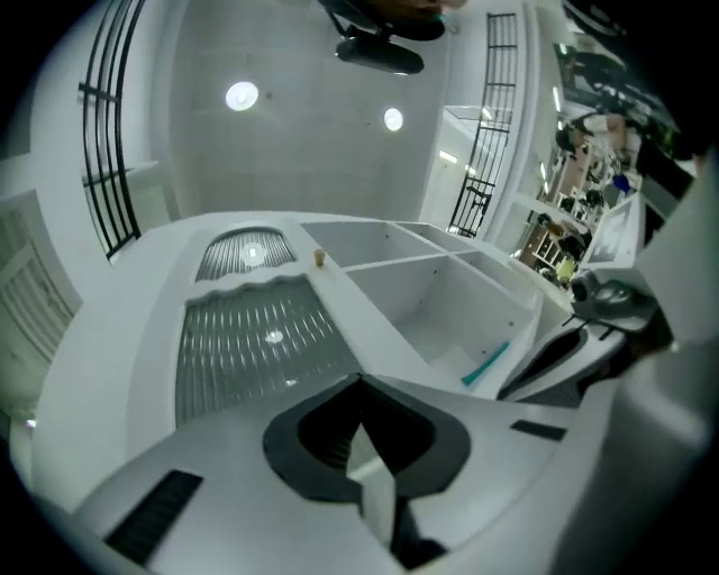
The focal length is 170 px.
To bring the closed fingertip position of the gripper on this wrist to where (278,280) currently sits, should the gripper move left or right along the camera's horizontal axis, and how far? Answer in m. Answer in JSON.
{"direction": "left", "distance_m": 0.129}

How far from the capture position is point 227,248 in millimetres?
289

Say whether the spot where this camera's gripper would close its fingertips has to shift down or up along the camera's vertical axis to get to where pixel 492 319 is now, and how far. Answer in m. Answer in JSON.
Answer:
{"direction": "down", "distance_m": 0.031}

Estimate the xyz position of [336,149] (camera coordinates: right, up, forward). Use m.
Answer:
(-0.558, 3.678, 3.682)

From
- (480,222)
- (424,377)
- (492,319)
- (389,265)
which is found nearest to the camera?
(424,377)

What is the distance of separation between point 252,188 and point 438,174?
17.823ft

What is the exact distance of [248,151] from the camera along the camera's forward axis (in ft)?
9.163

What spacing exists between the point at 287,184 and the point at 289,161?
594 mm

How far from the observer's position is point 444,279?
0.519 metres

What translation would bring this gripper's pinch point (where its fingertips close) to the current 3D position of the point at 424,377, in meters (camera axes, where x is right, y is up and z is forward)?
(0.056, -0.032, 0.038)

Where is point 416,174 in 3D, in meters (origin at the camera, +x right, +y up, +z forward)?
(1.712, 3.390, 4.267)

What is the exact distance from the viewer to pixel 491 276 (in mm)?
600

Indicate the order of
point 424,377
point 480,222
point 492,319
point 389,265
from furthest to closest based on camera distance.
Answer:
point 480,222
point 492,319
point 389,265
point 424,377

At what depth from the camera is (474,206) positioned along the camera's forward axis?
3.868 metres

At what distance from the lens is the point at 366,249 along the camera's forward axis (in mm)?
716

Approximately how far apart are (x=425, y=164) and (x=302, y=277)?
18.150ft

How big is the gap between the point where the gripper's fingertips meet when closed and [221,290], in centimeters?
22.4

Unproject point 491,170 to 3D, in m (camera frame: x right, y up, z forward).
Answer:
(3.292, 2.961, 3.005)

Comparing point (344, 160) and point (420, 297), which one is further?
point (344, 160)

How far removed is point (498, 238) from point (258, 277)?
4.903 m

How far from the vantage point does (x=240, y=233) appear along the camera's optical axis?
370 mm

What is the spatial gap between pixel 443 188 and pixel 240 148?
19.490 feet

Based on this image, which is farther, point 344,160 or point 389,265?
point 344,160

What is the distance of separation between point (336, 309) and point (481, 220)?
5076mm

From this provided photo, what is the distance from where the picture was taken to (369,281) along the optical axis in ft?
1.166

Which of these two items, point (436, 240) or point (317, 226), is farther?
point (436, 240)

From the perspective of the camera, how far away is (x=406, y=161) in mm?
4226
